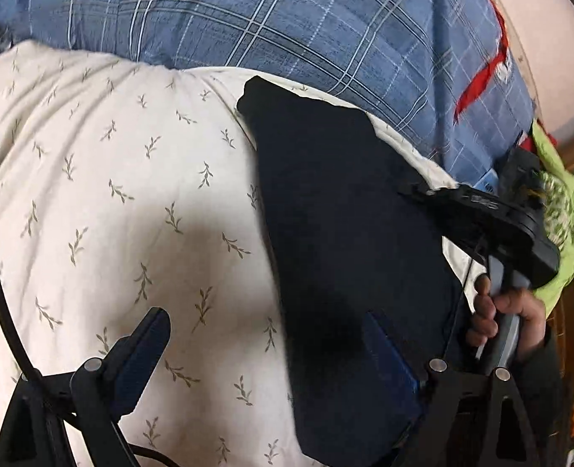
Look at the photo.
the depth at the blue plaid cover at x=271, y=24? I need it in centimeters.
26.1 centimeters
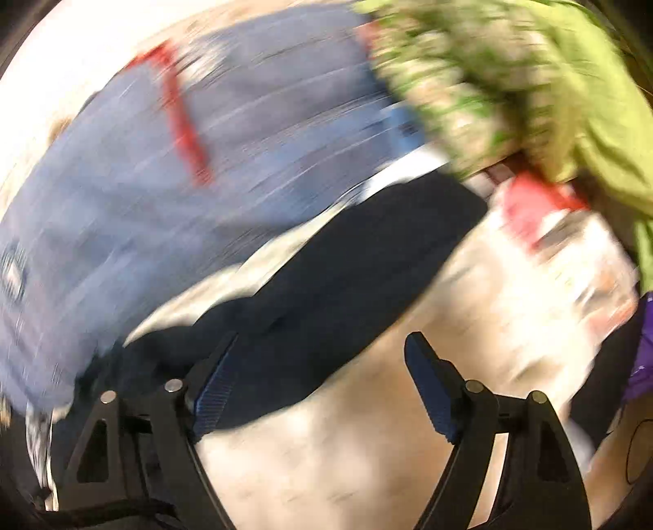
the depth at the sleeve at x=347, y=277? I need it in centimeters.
24.7 centimeters
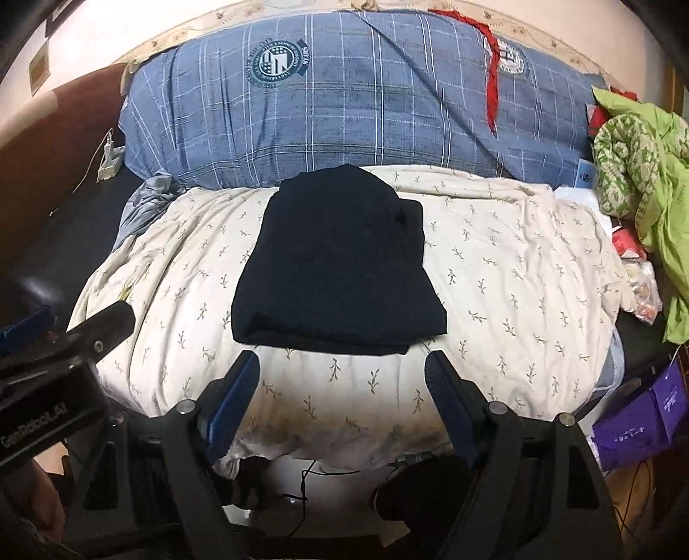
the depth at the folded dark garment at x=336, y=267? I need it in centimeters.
30.2 centimeters
